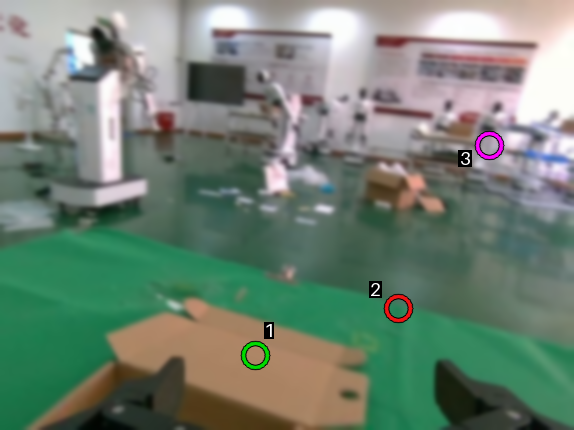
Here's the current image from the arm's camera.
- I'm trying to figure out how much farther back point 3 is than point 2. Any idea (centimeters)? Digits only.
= 481.8
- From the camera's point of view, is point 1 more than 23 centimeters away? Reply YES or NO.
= YES
